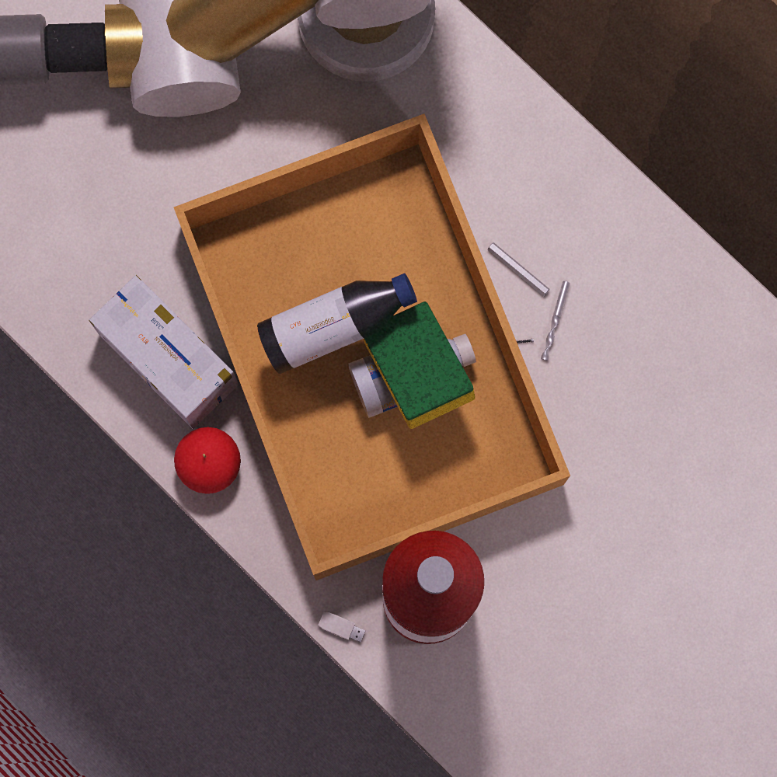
Question: What margin of depth does the box near (164, 351) have over the bottle near (431, 586), in m?
Answer: 0.27

Question: Give the depth of point (210, 27) relative to the camera. Use m.
Answer: 1.97

Question: Find the depth of point (231, 67). Use m.
Answer: 2.03

Question: What's the range from the camera to point (361, 446), in m?
Answer: 2.05

Question: Would you say point (542, 614) lies more than 4 metres from where the camera is?
Answer: No.

